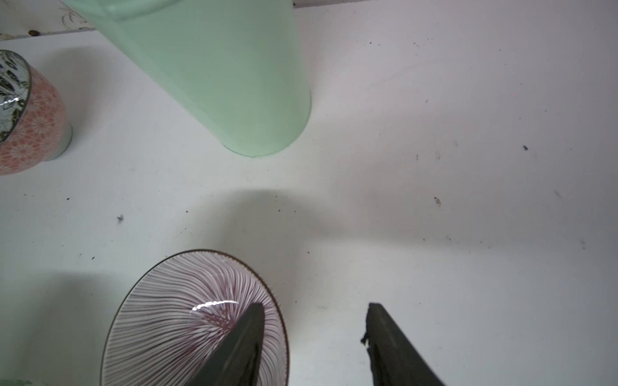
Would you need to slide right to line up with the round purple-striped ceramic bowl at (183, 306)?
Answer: no
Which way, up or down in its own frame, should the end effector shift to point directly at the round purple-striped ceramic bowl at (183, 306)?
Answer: down
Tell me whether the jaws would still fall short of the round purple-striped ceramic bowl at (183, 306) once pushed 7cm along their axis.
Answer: no
